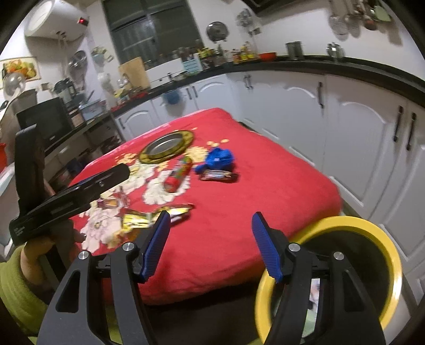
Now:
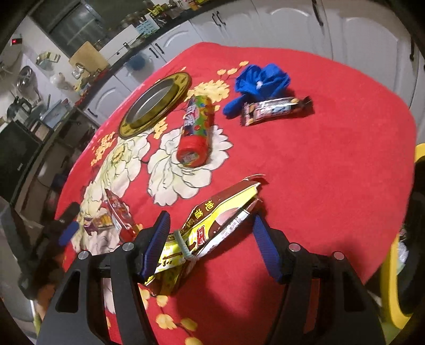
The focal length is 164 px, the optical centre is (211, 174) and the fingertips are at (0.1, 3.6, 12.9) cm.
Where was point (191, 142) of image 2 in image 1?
[170, 180]
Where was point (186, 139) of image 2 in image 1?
[169, 178]
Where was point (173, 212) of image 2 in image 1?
[150, 208]
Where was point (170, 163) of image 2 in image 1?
[159, 186]
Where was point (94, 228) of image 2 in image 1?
[102, 205]
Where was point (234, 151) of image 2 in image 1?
[189, 190]
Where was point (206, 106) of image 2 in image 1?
[188, 163]
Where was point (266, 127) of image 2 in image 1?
[208, 184]
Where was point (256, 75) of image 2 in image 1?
[217, 153]
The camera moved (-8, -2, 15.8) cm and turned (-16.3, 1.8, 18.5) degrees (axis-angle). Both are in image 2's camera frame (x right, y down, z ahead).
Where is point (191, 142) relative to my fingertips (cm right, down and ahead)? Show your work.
In image 1: (170, 180)
Lens distortion: small
Without the rotation = (170, 180) rotated by (16.3, -1.8, -18.5) degrees = (160, 147)
Parallax in x = 160 - 191 = -31 px
Pixels from centre = 160 - 211 = -51 px
Depth = (focal length * move right - pixels from centre * move ahead) / parallax = (164 * (-8) - (-51) * 15.8) / (-31) = (-1312 - (-805.8)) / (-31) = -506.2 / (-31) = 16.3 cm
Right of the camera = (x - centre x) * depth / focal length = (191 - 211) * 16.3 / 164 = -2.0 cm
Down from the camera = (y - centre y) * depth / focal length = (142 - 174) * 16.3 / 164 = -3.2 cm
Offset = (right, down, depth) - fingertips = (-2.0, -3.2, 16.3) - (0.1, 3.6, 12.9) = (-2.1, -6.8, 3.4) cm
If I closed now, would that point be between the fingertips? no
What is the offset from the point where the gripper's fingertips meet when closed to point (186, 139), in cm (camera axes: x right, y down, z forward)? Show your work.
In image 1: (169, 178)
Lens distortion: small
Without the rotation = (169, 178) rotated by (16.3, -1.8, -18.5) degrees = (158, 146)
Parallax in x = 158 - 186 = -28 px
Pixels from centre = 158 - 211 = -53 px
Depth = (focal length * move right - pixels from centre * move ahead) / parallax = (164 * (-8) - (-53) * 15.8) / (-28) = (-1312 - (-837.4)) / (-28) = -474.6 / (-28) = 16.9 cm
Right of the camera = (x - centre x) * depth / focal length = (186 - 211) * 16.9 / 164 = -2.6 cm
Down from the camera = (y - centre y) * depth / focal length = (139 - 174) * 16.9 / 164 = -3.6 cm
Offset = (right, down, depth) - fingertips = (-2.6, -3.6, 16.9) - (0.1, 3.6, 12.9) = (-2.7, -7.2, 4.0) cm
If I closed now, would that point be between the fingertips? no
